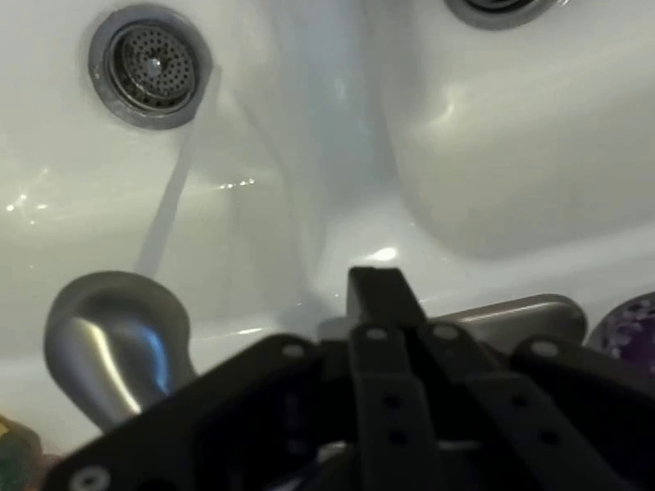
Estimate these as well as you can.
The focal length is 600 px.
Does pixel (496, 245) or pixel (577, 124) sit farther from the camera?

Pixel (577, 124) is deeper.

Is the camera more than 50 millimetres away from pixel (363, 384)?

Yep.

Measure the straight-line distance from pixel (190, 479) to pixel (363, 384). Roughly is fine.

Looks like 33 millimetres.

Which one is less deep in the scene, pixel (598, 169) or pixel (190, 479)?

Closer: pixel (190, 479)

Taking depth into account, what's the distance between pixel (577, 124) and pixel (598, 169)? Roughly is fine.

Close to 72 millimetres.

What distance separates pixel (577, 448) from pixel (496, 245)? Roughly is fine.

Straight line: 378 millimetres.

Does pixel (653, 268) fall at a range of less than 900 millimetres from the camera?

Yep.

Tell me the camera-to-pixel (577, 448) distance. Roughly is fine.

Roughly 90 millimetres from the viewpoint.

